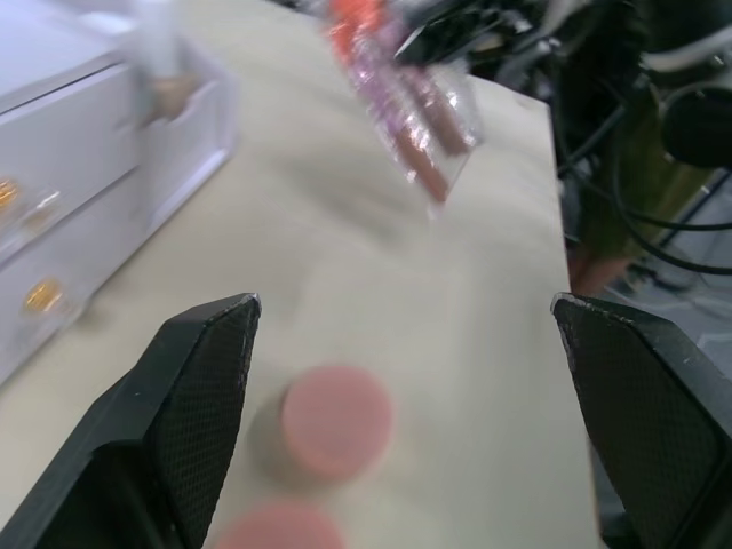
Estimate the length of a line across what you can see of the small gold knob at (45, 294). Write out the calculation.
True size ~ 1.6 cm
Edge pixels: (30, 310), (57, 283)
Apparent size = sqrt((57 - 30)**2 + (310 - 283)**2) = 38 px
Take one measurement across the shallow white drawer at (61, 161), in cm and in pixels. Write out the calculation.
True size ~ 4.3 cm
Edge pixels: (21, 106), (88, 199)
Apparent size = sqrt((88 - 21)**2 + (199 - 106)**2) = 115 px
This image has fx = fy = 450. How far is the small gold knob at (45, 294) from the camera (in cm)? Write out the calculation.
Distance from the camera = focal length * true size / apparent size = 450 * 1.6 / 38 = 18.9 cm
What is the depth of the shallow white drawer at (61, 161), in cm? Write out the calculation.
Distance from the camera = focal length * true size / apparent size = 450 * 4.3 / 115 = 16.8 cm
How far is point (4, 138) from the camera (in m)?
0.153
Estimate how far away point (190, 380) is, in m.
0.065
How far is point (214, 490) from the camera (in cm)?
7.4
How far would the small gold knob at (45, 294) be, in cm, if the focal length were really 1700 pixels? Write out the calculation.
Distance from the camera = focal length * true size / apparent size = 1700 * 1.6 / 38 = 71.6 cm
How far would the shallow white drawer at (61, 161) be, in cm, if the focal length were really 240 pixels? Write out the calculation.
Distance from the camera = focal length * true size / apparent size = 240 * 4.3 / 115 = 9.0 cm
